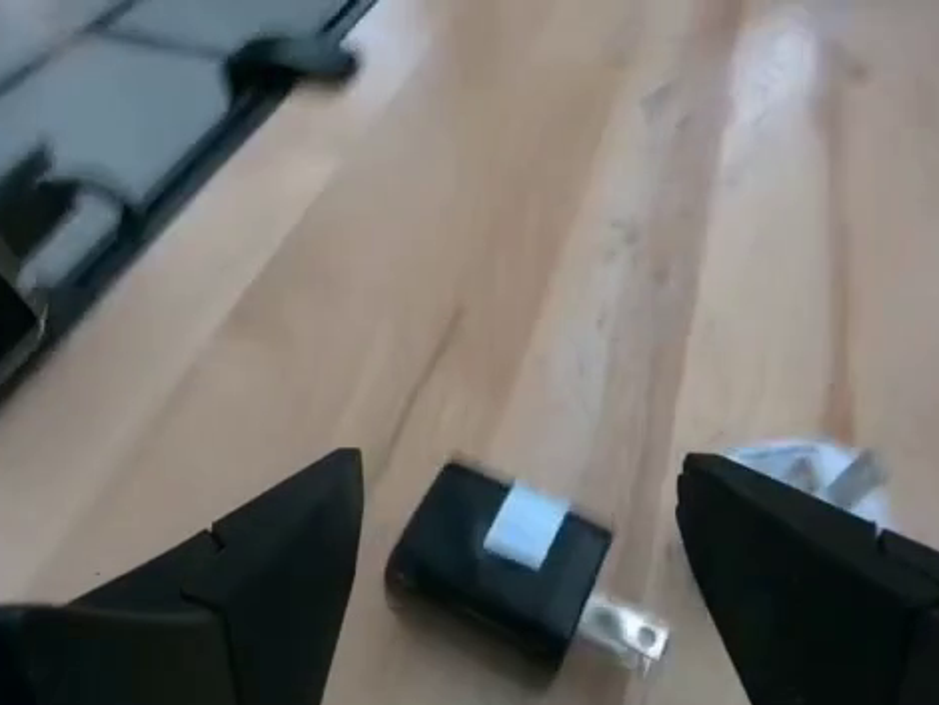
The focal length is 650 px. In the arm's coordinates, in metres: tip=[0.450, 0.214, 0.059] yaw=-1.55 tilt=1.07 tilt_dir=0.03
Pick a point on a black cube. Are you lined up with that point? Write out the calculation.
Black cube: at (500, 564)
Where the gripper would land, going straight down: (510, 540)
Offset right in the picture ≈ -0.002 m
Offset up in the picture ≈ -0.004 m
Picture right, in the arm's axes = (cos(yaw), sin(yaw)) = (cos(-1.55), sin(-1.55)) = (0.021, -1.000)
Picture up, in the arm's axes = (-sin(yaw), cos(yaw)) = (1.000, 0.021)
Move = offset right · picture right + offset up · picture up = -0.002 · (0.021, -1.000) + (-0.004) · (1.000, 0.021) = (-0.004, 0.002) m
Goal = tip + move = (0.450, 0.214) + (-0.004, 0.002) = (0.446, 0.216) m
Distance to move = √((-0.004)² + 0.002²) = 0.004 m
Lined up (within 0.02 m)? 0.004 < 0.02, so yes
